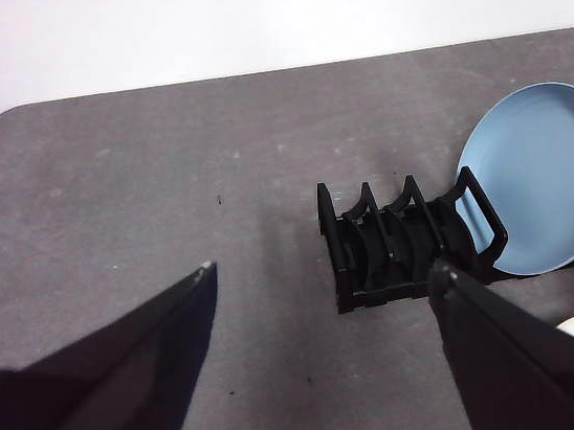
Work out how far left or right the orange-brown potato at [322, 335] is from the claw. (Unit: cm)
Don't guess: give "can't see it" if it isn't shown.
can't see it
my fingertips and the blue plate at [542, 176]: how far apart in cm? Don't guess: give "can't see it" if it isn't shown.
My estimate: 43.5 cm.
